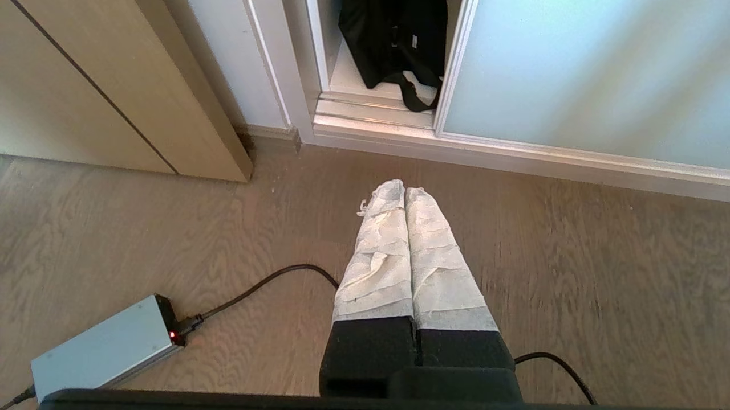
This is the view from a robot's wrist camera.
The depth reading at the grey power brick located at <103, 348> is 63.3 centimeters.
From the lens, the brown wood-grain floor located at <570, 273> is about 73.5 centimeters away.
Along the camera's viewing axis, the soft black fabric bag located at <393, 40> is 78.8 centimeters out.
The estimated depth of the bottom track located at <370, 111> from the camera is 81.8 centimeters.
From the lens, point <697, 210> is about 79.0 centimeters away.
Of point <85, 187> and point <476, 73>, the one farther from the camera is point <85, 187>.
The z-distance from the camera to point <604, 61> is 55.4 centimeters.
